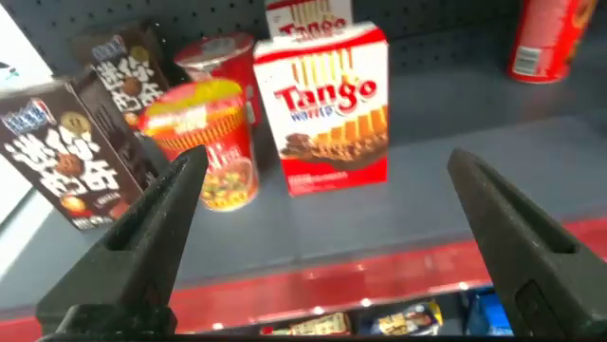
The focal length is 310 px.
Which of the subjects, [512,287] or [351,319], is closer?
[512,287]

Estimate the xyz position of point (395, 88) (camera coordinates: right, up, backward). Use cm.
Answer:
(13.2, 12.1, -43.5)

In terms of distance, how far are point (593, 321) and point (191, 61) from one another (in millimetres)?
378

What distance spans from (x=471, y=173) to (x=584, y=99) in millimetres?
371

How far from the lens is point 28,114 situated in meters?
0.23

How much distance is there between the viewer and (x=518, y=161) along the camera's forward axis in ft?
0.97

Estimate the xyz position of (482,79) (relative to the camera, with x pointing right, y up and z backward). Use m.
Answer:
(0.245, 0.130, -0.417)

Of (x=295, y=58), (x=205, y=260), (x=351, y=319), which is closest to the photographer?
(x=295, y=58)

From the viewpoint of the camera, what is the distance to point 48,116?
0.24 metres

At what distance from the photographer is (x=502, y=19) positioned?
0.43 m

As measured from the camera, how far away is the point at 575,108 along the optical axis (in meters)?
0.34

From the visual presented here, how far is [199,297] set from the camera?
251 mm

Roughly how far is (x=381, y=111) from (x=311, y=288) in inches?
6.04

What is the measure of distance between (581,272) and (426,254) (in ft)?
0.60

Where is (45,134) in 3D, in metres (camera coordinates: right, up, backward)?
(-0.206, 0.032, -0.245)

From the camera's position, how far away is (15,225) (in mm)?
340

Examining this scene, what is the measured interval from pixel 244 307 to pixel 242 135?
143mm

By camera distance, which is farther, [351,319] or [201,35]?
[351,319]

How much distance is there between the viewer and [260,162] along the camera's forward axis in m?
0.35

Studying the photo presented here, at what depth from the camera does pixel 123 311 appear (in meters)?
0.07

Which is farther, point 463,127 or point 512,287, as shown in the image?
point 463,127

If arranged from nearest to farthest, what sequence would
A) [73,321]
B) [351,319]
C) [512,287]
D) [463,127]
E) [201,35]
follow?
[73,321] < [512,287] < [463,127] < [201,35] < [351,319]

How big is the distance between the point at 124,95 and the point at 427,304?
1.708ft
